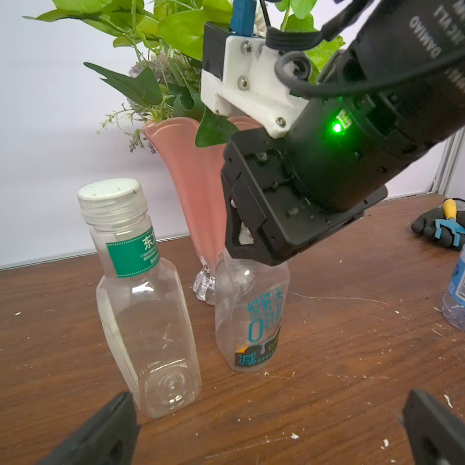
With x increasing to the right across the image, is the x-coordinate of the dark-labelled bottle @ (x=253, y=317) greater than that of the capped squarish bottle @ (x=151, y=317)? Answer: yes
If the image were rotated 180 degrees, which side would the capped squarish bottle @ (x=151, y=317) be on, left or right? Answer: right
